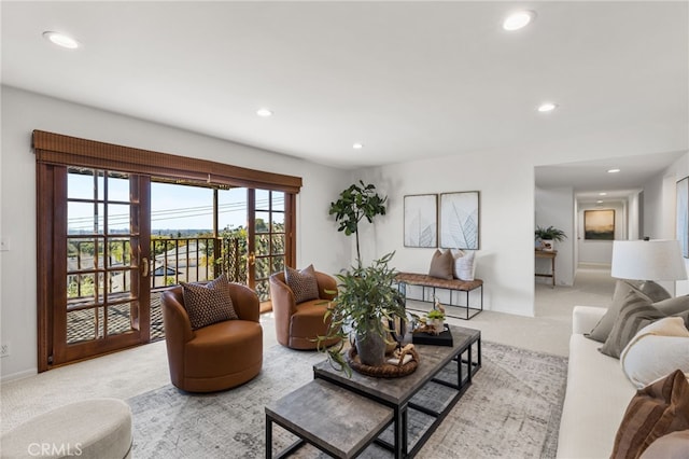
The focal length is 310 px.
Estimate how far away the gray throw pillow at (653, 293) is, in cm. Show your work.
Opposite edges: (636, 282), (670, 296)
Actual size ≈ 28.5 cm
Apparent size = √((670 - 636)² + (296 - 282)²) = 37 px
Depth = focal length · actual size / apparent size = 310 · 28.5 / 37 = 238.8 cm
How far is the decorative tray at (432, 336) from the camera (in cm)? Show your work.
Opposite edges: (412, 336), (452, 336)
Actual size ≈ 31.0 cm
Apparent size = 452 - 412 = 40 px
Depth = focal length · actual size / apparent size = 310 · 31.0 / 40 = 240.2 cm
